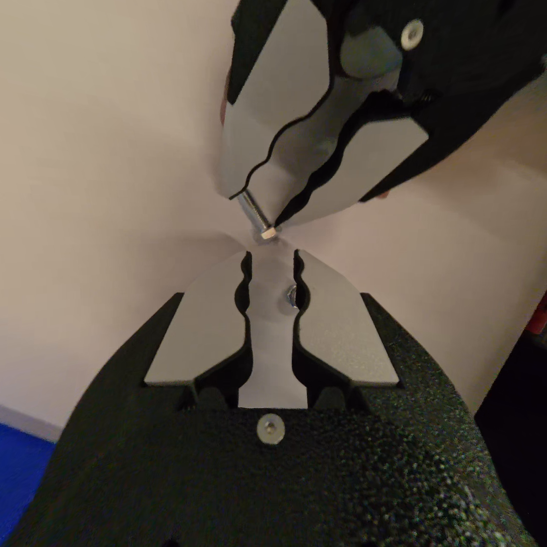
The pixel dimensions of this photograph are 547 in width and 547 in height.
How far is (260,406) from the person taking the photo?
178 millimetres

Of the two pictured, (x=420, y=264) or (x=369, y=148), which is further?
(x=420, y=264)

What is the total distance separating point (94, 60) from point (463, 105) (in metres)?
0.205

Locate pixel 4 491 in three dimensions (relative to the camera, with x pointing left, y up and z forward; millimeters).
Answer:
(153, -124, 131)

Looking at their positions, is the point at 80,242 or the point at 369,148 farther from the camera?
the point at 80,242

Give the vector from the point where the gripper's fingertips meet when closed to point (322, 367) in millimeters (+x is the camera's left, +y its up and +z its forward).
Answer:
(-14, -37, -77)

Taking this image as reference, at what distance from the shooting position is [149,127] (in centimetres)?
15.1

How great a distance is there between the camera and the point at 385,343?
7.5 cm

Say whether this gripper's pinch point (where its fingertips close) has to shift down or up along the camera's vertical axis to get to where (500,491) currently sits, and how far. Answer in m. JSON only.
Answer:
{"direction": "down", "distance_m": 0.053}

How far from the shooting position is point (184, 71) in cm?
14.9

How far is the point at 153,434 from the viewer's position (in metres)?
0.049

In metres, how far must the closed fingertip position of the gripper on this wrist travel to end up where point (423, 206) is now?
0.121

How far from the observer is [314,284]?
10.1cm

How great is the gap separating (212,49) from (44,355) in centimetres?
23.7

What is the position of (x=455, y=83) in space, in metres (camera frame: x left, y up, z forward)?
(-0.063, 0.065, 0.079)

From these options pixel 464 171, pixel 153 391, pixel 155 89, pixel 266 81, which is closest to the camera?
pixel 153 391

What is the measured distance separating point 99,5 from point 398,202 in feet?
0.755

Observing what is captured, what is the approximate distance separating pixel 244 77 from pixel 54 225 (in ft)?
0.513

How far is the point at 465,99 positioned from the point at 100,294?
0.221m

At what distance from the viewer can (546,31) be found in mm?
67

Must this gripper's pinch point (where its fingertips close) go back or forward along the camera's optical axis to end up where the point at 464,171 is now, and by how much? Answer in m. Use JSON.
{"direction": "forward", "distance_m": 0.025}

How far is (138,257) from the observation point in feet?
0.524

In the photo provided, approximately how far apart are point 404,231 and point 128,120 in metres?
0.205

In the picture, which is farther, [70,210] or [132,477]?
[70,210]

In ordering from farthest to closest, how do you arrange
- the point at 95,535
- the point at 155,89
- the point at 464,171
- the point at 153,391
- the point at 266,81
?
the point at 464,171 → the point at 155,89 → the point at 266,81 → the point at 153,391 → the point at 95,535

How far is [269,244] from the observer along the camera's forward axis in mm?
165

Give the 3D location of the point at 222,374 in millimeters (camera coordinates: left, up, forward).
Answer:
(15, -29, 66)
